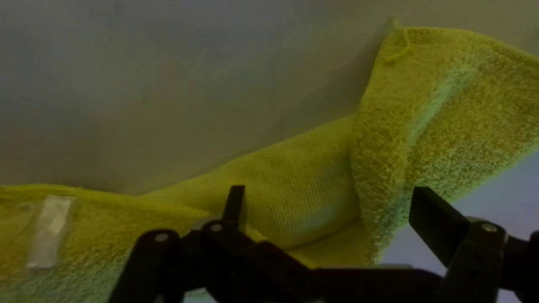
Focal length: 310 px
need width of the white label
1.4 centimetres.
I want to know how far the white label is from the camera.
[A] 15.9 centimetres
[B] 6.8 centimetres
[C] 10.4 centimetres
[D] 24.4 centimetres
A
